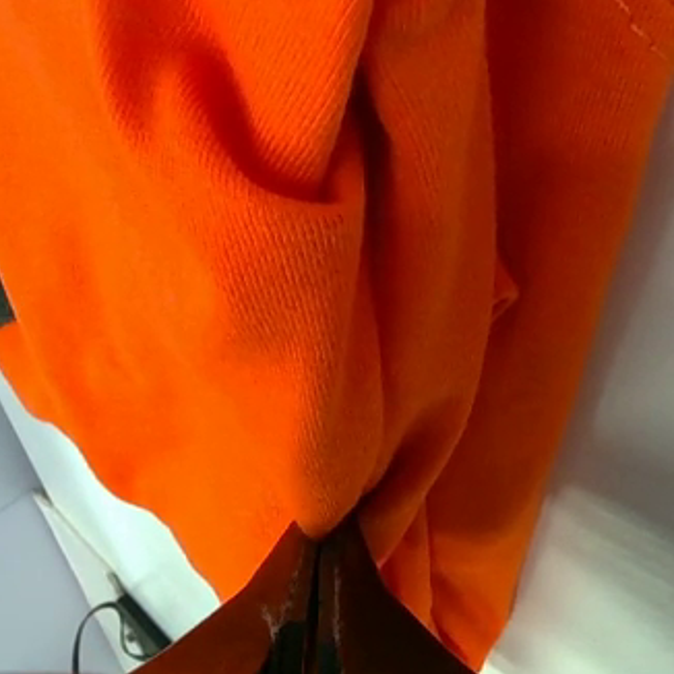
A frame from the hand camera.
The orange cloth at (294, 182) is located 7.5 centimeters from the end effector's fingertips.
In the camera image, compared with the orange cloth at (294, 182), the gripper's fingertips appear lower.
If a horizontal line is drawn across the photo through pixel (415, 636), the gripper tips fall above it.
